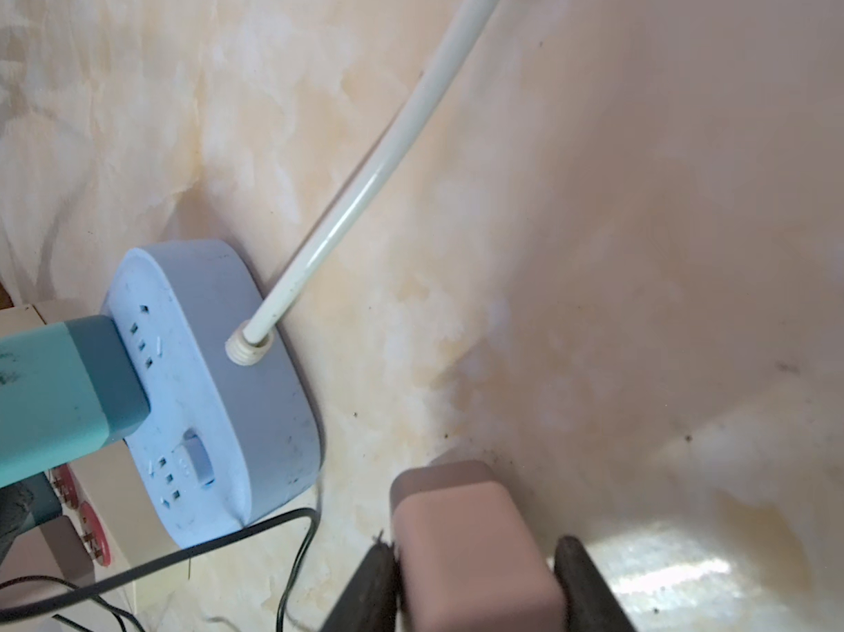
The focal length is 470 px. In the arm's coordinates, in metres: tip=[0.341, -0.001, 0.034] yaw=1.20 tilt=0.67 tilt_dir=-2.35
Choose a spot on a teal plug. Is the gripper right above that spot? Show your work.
Teal plug: at (42, 393)
Spot straight below the gripper: (540, 501)
Error right in the image ≈ -0.152 m
Error up in the image ≈ 0.010 m
Image right, in the arm's axes = (cos(yaw), sin(yaw)) = (cos(1.20), sin(1.20)) = (0.362, 0.932)
Image up, in the arm's axes = (-sin(yaw), cos(yaw)) = (-0.932, 0.362)
Move = error right * image right + error up * image up = -0.152 * (0.362, 0.932) + 0.010 * (-0.932, 0.362) = (-0.064, -0.138) m
Goal = tip + move = (0.341, -0.001) + (-0.064, -0.138) = (0.277, -0.139) m
Length of the move = sqrt((-0.064)^2 + (-0.138)^2) = 0.152 m
Lined up (within 0.02 m)? 0.152 >= 0.02, so no
